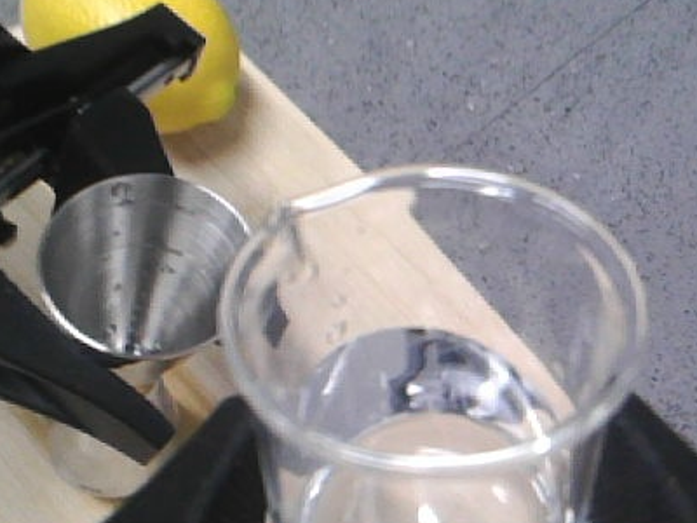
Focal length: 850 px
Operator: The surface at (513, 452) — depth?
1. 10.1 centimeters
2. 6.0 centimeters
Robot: 1
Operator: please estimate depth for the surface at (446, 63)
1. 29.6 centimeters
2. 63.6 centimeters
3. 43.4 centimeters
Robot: 3
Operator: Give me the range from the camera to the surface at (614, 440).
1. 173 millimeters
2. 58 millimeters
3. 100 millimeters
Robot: 3
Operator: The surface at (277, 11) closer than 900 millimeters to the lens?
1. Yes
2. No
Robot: 1
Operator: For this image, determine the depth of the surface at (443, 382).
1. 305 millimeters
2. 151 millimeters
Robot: 2
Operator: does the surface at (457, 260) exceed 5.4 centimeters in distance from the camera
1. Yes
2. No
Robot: 1
